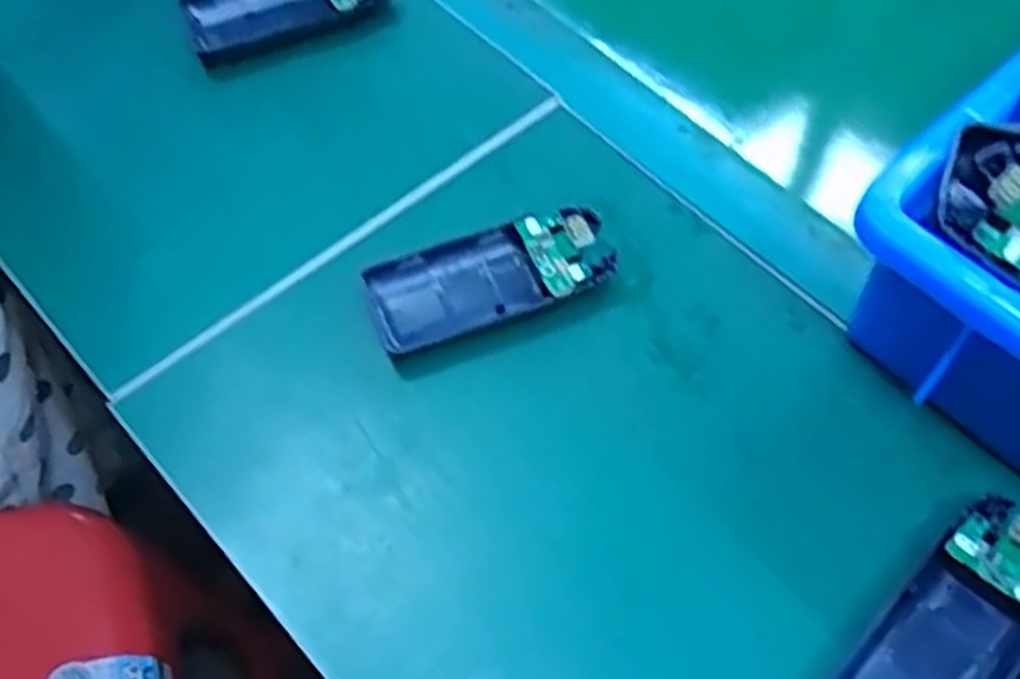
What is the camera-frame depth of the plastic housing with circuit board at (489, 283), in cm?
39.3
